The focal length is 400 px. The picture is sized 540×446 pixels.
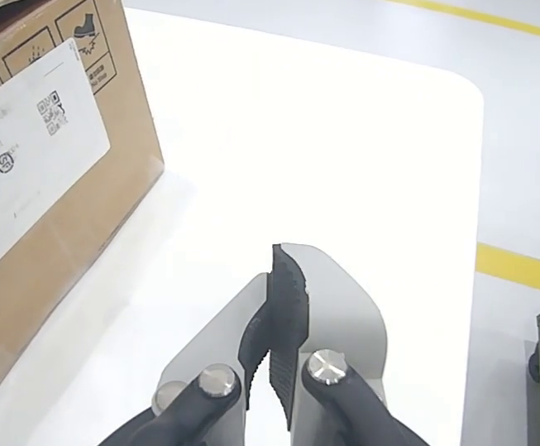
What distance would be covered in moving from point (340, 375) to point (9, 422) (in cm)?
24.9

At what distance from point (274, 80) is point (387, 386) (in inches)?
13.60

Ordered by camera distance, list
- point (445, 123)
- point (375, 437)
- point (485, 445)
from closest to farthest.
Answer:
point (375, 437) < point (445, 123) < point (485, 445)

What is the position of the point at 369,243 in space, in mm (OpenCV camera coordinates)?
(77, 18, 320)

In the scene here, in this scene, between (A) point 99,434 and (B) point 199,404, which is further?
(A) point 99,434

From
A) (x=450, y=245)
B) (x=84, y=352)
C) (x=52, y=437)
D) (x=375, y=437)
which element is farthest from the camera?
(x=450, y=245)

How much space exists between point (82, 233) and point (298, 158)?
19.8 cm

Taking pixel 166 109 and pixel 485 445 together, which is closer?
pixel 166 109

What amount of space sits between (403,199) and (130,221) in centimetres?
23.4

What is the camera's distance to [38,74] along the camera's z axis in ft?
0.718

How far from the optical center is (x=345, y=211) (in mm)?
342

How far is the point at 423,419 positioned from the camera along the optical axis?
0.232 meters

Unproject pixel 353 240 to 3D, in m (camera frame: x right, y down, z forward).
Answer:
(0.065, 0.015, 0.322)

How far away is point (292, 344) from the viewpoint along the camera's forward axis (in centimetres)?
10.7

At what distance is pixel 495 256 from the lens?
1059mm

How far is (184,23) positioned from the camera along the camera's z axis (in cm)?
53.4

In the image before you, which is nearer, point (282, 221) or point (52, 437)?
point (52, 437)

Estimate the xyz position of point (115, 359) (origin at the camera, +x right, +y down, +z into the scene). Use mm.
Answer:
(-106, 92, 258)

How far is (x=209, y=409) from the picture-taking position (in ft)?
0.253

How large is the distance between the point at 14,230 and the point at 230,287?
14.0 cm

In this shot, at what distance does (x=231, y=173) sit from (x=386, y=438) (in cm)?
31.8

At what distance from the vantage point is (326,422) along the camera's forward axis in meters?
0.078

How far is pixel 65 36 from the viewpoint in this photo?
229mm
